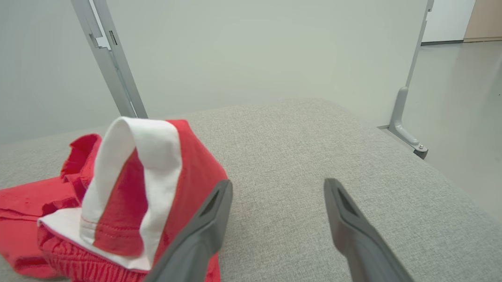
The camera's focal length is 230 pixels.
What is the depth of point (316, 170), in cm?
28.6
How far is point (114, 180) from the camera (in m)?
0.13
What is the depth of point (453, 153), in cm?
96.5
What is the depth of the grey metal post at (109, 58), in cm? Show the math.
Actual span ~ 7.6 cm
Endpoints: (97, 63), (123, 53)
Span in pixels = sqrt((123 - 97)**2 + (63 - 53)**2) = 28 px
Depth = focal length * actual span / span in pixels = 230 * 7.6 / 28 = 62.4 cm
